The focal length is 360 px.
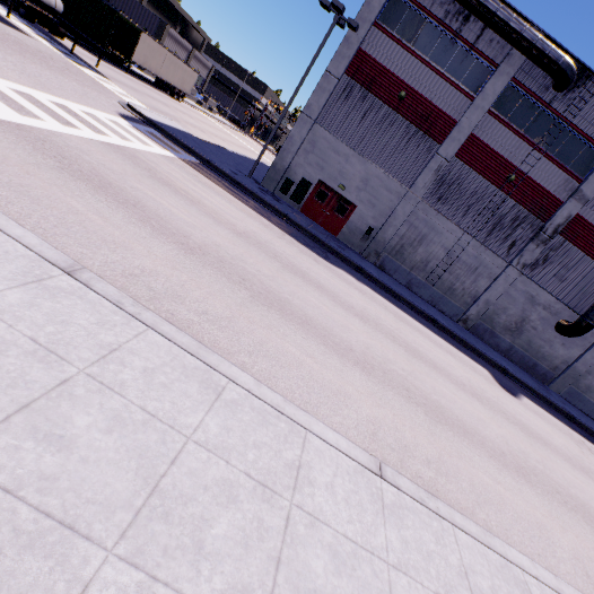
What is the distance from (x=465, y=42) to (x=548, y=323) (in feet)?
57.8

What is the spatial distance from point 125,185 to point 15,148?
93.2 inches

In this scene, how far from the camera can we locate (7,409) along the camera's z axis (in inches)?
114

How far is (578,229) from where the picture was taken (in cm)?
2183

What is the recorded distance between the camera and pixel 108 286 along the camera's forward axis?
5.02m

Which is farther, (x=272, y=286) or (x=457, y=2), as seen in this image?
(x=457, y=2)

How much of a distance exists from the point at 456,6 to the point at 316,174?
1118cm

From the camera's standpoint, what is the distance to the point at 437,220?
75.4 feet

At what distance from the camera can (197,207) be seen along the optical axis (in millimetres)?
11907

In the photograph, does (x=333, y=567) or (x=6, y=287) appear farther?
(x=6, y=287)

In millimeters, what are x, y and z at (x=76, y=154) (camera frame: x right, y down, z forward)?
(-5573, -3571, 9546)

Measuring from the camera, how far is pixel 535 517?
7169 mm

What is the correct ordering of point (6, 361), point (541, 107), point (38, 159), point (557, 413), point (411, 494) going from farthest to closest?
point (541, 107) > point (557, 413) > point (38, 159) > point (411, 494) > point (6, 361)

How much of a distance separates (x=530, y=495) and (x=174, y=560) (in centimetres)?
871

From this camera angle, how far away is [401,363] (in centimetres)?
1067

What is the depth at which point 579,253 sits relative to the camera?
2213 cm

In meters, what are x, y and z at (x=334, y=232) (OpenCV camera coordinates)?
(2.53, -4.23, 24.25)

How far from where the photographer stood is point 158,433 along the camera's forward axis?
348 cm

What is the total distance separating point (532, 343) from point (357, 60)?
21036 mm

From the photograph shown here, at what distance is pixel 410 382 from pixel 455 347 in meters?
9.68

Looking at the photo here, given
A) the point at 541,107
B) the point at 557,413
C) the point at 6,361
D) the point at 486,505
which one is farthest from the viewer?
the point at 541,107

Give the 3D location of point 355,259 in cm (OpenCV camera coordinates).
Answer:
(338, -212, 2102)

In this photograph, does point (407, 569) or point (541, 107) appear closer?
point (407, 569)
